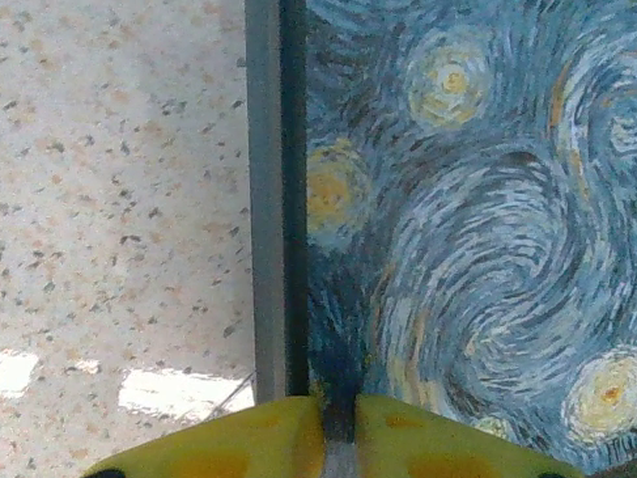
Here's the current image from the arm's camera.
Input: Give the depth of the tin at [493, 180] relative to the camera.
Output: about 8.8 centimeters
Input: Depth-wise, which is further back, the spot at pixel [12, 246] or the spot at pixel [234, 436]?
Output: the spot at pixel [12, 246]
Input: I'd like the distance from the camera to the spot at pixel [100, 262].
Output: about 14.8 centimeters
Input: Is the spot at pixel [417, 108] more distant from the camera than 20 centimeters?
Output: no
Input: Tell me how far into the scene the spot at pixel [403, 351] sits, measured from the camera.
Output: about 9.2 centimeters
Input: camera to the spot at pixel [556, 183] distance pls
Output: about 9.1 centimeters
